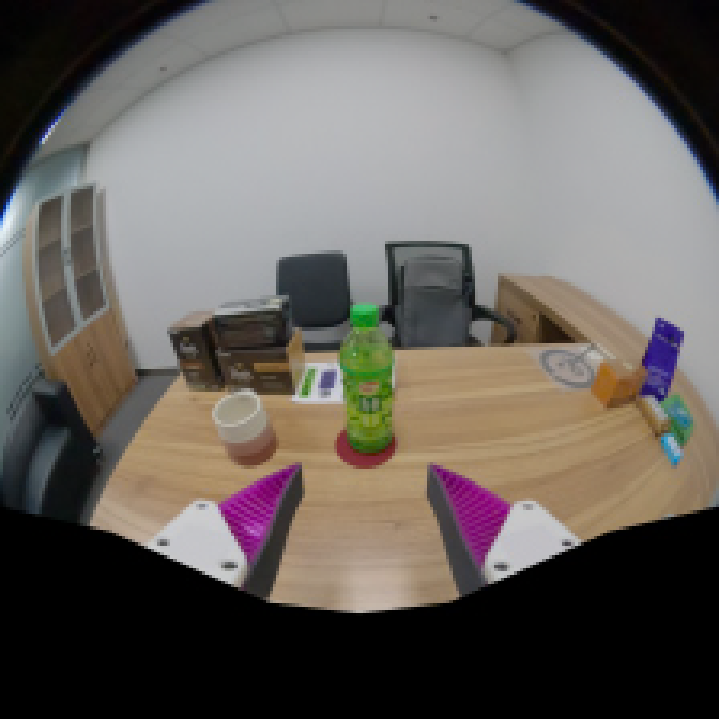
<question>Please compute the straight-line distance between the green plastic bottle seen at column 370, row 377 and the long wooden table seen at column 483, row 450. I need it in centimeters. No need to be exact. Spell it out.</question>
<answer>Twenty-one centimetres.</answer>
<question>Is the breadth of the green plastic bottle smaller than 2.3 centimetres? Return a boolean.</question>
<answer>False</answer>
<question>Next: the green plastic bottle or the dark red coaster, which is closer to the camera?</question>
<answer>The green plastic bottle.</answer>
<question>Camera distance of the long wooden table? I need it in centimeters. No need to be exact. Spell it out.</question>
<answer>Thirty-six centimetres.</answer>
